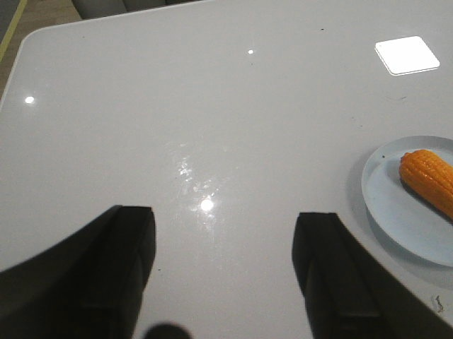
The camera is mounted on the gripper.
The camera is 42 cm above the table.
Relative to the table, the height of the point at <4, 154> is 0 cm.
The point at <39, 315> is 35 cm above the table.
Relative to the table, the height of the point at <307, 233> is 32 cm.
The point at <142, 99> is 0 cm above the table.
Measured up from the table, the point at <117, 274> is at 34 cm.
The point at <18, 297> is 35 cm above the table.
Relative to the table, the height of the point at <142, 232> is 33 cm.
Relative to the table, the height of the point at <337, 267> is 33 cm.
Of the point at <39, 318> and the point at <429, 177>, the point at <39, 318> is higher.
